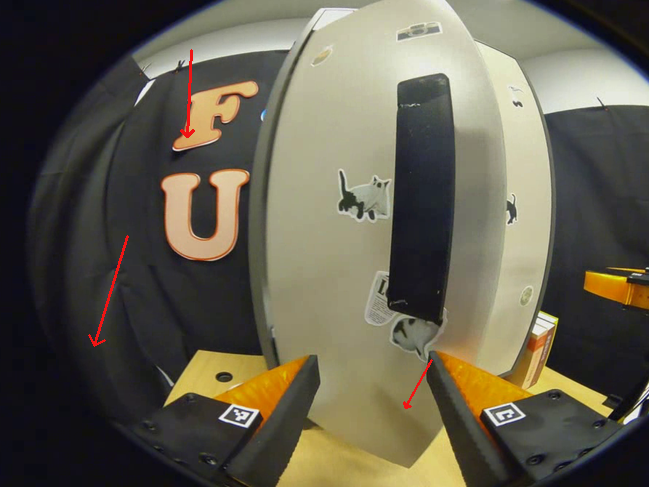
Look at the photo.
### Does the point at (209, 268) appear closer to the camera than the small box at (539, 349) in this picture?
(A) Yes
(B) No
(B) No

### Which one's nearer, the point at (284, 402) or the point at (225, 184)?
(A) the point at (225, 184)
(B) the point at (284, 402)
(B) the point at (284, 402)

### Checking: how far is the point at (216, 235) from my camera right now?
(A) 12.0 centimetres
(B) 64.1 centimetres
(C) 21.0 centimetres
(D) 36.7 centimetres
(B) 64.1 centimetres

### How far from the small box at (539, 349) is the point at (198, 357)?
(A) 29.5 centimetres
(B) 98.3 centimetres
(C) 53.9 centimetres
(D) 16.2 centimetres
(B) 98.3 centimetres

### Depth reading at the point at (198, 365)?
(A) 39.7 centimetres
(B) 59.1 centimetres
(B) 59.1 centimetres

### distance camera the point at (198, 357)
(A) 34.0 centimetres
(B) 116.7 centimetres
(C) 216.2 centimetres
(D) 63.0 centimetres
(D) 63.0 centimetres

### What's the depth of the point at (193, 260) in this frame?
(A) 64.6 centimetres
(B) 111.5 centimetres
(A) 64.6 centimetres

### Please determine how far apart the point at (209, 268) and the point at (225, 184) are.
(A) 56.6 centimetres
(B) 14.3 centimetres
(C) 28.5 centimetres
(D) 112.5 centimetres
(C) 28.5 centimetres

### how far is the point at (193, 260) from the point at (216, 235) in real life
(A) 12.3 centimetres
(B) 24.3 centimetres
(A) 12.3 centimetres

